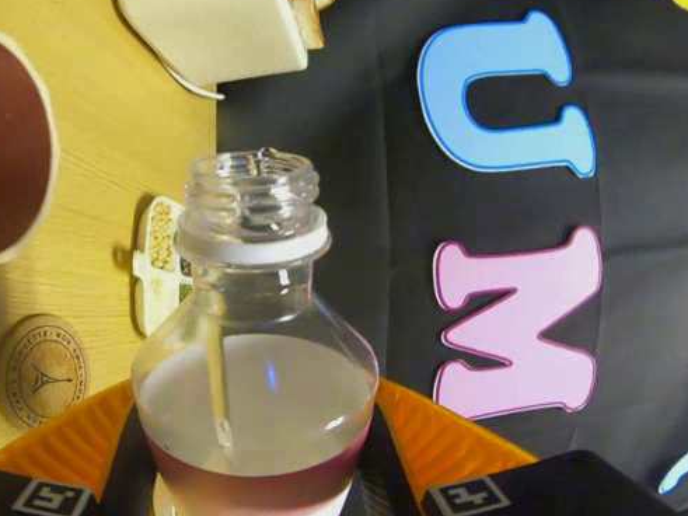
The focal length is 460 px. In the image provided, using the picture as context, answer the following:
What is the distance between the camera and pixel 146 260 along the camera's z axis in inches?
13.58

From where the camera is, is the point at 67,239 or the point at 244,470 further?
the point at 67,239

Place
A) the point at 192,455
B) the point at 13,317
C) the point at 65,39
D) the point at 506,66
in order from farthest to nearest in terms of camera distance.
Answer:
the point at 506,66, the point at 65,39, the point at 13,317, the point at 192,455

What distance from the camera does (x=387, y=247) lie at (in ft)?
2.202

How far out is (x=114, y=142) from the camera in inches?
13.78

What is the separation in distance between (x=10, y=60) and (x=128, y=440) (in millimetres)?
128

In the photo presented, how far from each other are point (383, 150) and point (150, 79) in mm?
361

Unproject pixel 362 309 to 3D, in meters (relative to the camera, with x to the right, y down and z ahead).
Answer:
(0.028, 0.087, 0.675)

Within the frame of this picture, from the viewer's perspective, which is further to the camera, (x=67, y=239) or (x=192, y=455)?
(x=67, y=239)

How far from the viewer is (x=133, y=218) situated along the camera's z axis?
1.219ft

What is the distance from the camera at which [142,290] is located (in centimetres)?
34.7

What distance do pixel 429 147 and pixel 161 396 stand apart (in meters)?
0.634

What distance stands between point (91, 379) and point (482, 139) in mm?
629

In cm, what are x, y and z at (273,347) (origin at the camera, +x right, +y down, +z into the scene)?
(-1.5, 2.3, 10.0)

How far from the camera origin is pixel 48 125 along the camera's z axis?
11.5 centimetres

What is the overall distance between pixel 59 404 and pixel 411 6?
2.559 feet

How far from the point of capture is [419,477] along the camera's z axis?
0.306 ft

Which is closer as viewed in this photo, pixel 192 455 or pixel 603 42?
pixel 192 455

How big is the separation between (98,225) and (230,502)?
0.287 metres

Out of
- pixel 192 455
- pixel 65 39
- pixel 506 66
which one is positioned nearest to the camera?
pixel 192 455

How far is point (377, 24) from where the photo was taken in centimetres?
65.6

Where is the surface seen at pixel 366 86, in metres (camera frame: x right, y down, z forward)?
(0.042, -0.299, 0.661)

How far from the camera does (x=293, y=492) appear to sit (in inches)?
4.16
